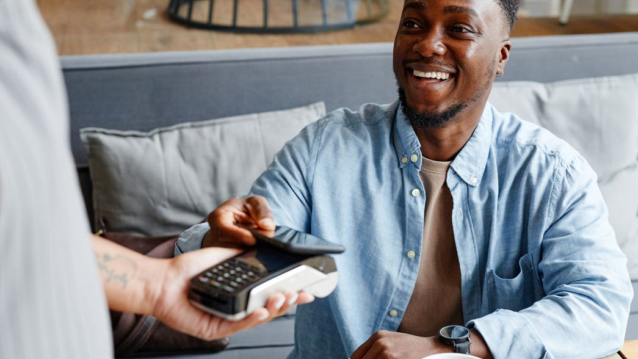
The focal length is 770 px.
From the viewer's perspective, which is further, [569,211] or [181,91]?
[181,91]

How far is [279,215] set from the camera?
4.07ft

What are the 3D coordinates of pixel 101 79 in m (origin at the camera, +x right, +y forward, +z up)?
(-0.53, 1.87, 0.24)

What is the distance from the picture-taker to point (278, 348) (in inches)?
68.9

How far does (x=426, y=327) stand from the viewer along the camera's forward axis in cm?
127

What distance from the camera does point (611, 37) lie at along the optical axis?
2132mm

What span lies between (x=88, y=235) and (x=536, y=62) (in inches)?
68.4

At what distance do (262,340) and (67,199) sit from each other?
136 centimetres

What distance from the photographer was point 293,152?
1316mm

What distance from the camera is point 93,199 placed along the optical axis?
180 centimetres

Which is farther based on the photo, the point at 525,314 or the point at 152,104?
the point at 152,104

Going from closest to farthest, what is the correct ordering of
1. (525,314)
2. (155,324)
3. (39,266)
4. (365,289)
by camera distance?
(39,266) < (525,314) < (365,289) < (155,324)

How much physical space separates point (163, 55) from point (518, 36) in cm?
129

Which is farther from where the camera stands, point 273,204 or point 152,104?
point 152,104

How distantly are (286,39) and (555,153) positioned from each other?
131cm

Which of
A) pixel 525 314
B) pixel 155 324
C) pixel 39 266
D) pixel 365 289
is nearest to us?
pixel 39 266

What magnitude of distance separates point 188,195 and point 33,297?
134 cm

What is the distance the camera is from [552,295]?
1127 mm

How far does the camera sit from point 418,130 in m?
1.32

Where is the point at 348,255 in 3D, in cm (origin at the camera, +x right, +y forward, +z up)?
(5, 130, -13)

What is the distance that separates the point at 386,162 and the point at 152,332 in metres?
0.69

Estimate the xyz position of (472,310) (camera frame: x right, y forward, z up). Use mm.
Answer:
(249, 1256, -213)

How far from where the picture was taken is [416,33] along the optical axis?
1314mm
